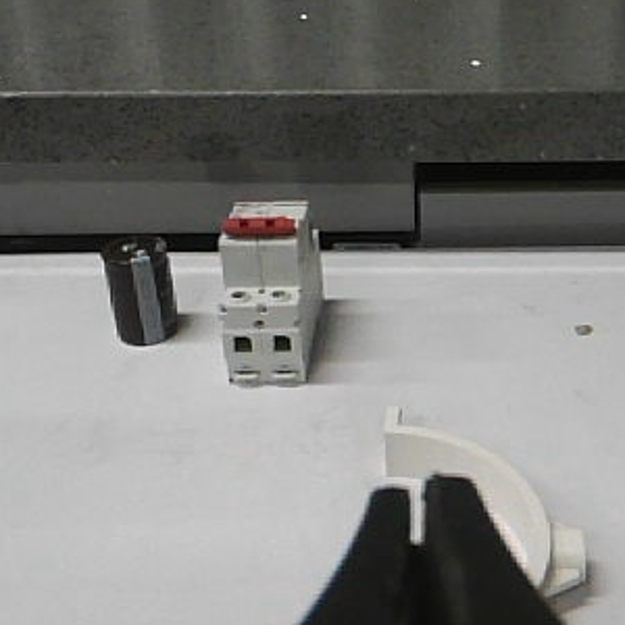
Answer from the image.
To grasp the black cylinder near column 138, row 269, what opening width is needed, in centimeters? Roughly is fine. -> Looks like 3 centimeters.
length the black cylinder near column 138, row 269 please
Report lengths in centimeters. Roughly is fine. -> around 5 centimeters
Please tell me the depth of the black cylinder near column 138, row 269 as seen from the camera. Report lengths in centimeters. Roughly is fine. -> 48 centimeters.
